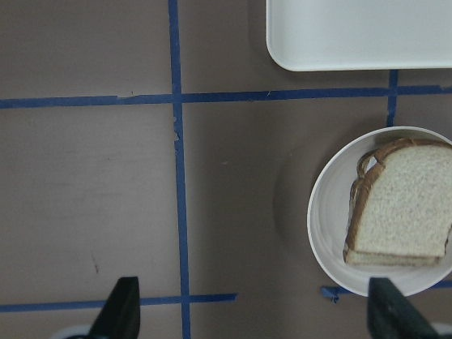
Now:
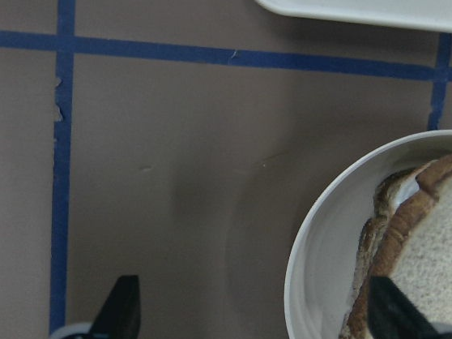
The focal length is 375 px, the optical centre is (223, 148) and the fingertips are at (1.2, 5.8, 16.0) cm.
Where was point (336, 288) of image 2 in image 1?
[339, 222]
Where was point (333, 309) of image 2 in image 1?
[338, 235]
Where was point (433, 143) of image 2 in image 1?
[388, 134]
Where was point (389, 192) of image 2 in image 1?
[363, 164]
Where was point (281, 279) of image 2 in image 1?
[306, 220]
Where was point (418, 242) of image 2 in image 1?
[377, 190]
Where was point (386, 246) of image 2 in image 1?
[361, 195]
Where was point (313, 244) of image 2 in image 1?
[323, 197]
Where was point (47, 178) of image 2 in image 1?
[173, 171]
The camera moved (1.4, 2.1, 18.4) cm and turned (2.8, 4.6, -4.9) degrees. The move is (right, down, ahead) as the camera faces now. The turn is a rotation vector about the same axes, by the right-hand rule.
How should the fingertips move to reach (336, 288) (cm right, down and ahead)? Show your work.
Match in image 1: (339, 222)
Lens distortion: small
Corrected for the turn = (339, 222) rotated by (-2.8, -4.6, 4.9) degrees = (300, 248)
Shift in y = 248 - 288 = -40 px
Pixels from centre = 248 - 148 = 100 px
Depth = (focal length · move down - pixels from centre · move ahead) / shift = (375 · 2.1 - 100 · 18.4) / (-40) = (787.5 - 1840) / (-40) = -1052.5 / (-40) = 26.3 cm
Right of the camera = (x - centre x) · depth / focal length = (336 - 223) · 26.3 / 375 = 7.9 cm
Down from the camera = (y - centre y) · depth / focal length = (288 - 148) · 26.3 / 375 = 9.8 cm
Offset = (right, down, depth) - fingertips = (7.9, 9.8, 26.3) - (1.2, 5.8, 16.0) = (6.7, 4.0, 10.3) cm
If I closed now, would that point be between the fingertips? no
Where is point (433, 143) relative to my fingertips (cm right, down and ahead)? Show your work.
Match in image 1: (388, 134)
Lens distortion: small
Corrected for the turn = (388, 134) rotated by (-2.8, -4.6, 4.9) degrees = (353, 165)
Shift in x = 353 - 433 = -80 px
Pixels from centre = 353 - 223 = 130 px
Depth = (focal length · move right - pixels from centre · move ahead) / shift = (375 · 1.4 - 130 · 18.4) / (-80) = (525 - 2392) / (-80) = -1867 / (-80) = 23.3 cm
Right of the camera = (x - centre x) · depth / focal length = (433 - 223) · 23.3 / 375 = 13.0 cm
Down from the camera = (y - centre y) · depth / focal length = (143 - 148) · 23.3 / 375 = -0.3 cm
Offset = (right, down, depth) - fingertips = (13.0, -0.3, 23.3) - (1.2, 5.8, 16.0) = (11.8, -6.1, 7.3) cm
If I closed now, would that point be between the fingertips? no
